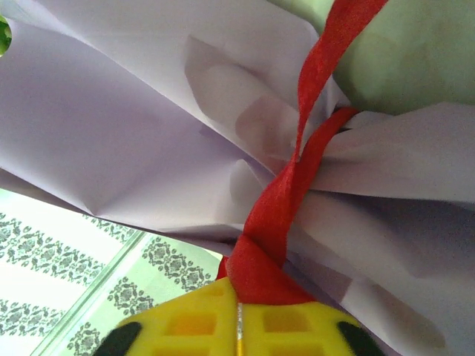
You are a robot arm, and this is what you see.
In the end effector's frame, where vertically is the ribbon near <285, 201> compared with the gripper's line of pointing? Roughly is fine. up: 35 mm
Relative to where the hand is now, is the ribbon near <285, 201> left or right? right
